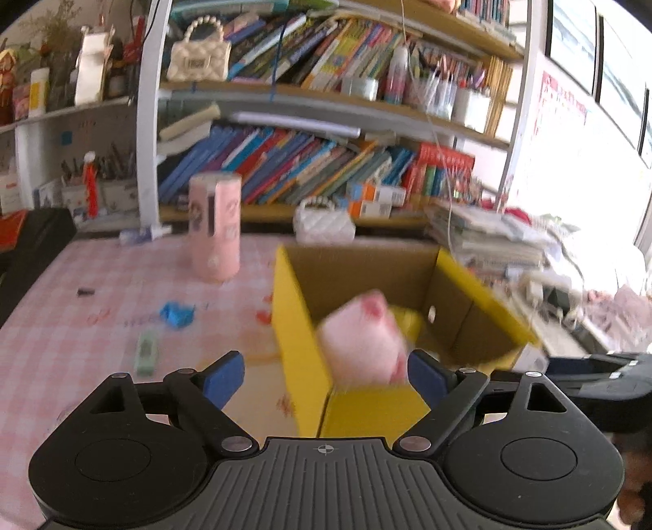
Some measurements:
Depth of the blue scrap at pixel <177, 313> from the viewer? Write numbers in words.
Thirty-seven centimetres
Could you work out the distance between the blue scrap at pixel <177, 313> and the spot at <323, 372>? Write numbers in words.
Twenty-seven centimetres
Between the spot at <474, 198> and the spot at <368, 122>, what's the distance? Write numbers in words.
Forty centimetres
